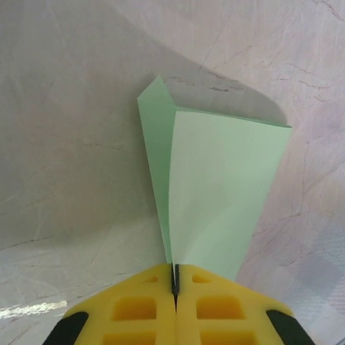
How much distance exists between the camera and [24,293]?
0.096 m

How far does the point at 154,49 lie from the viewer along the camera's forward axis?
0.085m

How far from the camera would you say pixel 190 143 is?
105 mm

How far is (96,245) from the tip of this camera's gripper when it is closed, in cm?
3.3

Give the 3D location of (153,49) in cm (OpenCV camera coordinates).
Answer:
(-0.6, -3.7, 8.5)

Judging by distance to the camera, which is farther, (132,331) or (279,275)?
(279,275)

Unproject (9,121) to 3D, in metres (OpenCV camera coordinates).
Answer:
(-0.042, -0.013, 0.072)

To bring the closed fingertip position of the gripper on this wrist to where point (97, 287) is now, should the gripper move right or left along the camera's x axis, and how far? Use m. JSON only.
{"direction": "left", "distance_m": 0.032}

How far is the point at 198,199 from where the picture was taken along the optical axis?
0.121 metres

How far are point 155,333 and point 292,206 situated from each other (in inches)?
5.97

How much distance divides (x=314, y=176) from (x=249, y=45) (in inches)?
4.44

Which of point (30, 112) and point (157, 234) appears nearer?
point (30, 112)

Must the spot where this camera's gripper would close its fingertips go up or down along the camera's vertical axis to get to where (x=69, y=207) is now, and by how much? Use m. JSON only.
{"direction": "up", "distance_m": 0.024}

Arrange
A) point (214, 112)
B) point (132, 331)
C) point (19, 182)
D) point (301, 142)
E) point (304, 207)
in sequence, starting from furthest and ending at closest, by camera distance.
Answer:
point (304, 207)
point (301, 142)
point (214, 112)
point (19, 182)
point (132, 331)

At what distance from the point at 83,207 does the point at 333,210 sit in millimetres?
209

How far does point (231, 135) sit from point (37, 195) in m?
0.074

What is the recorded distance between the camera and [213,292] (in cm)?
7.0

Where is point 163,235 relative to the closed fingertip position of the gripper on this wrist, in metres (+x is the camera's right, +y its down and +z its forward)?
(-0.005, -0.009, 0.028)

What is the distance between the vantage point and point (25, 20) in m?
0.065

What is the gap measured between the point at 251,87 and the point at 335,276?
0.306 m

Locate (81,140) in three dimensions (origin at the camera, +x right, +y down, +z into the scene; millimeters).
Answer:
(-27, -10, 85)

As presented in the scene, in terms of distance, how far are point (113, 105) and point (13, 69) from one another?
2.7 centimetres

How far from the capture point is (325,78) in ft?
0.467

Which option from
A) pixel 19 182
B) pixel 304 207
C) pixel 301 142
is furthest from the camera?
pixel 304 207

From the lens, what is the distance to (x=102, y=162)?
9.1cm

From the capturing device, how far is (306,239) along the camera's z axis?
22.1cm
